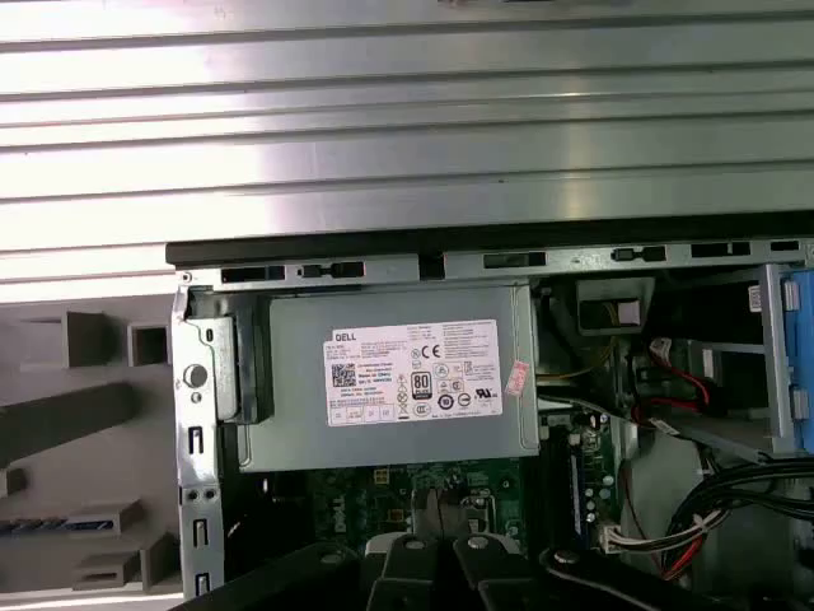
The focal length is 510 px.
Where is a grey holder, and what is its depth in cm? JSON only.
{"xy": [78, 421], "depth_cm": 31.0}
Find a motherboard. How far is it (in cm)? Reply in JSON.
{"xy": [380, 490], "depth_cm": 35.9}
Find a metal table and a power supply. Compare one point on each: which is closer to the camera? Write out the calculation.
Metal table: at (407, 127), depth ≈ 38.5 cm
Power supply: at (396, 374), depth ≈ 22.2 cm
Comparison: 22.2 < 38.5
Closer to the camera: power supply
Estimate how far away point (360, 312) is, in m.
0.222
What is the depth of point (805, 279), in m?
0.219
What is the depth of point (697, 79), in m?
0.392
